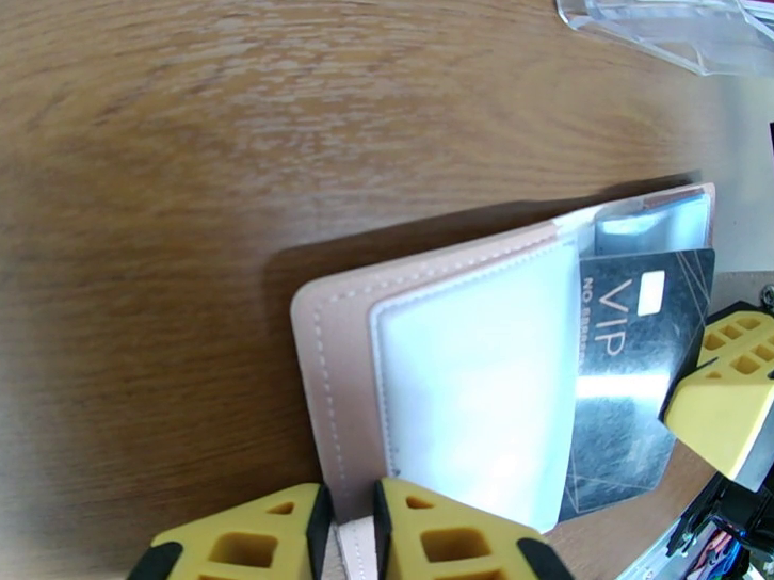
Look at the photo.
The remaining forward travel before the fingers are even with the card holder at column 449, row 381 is 0.8 cm.
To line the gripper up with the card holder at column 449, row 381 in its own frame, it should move 1.6 cm to the right and 2.5 cm up.
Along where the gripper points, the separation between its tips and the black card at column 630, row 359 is 1.9 cm.
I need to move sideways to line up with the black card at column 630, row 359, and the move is 7.0 cm to the right.
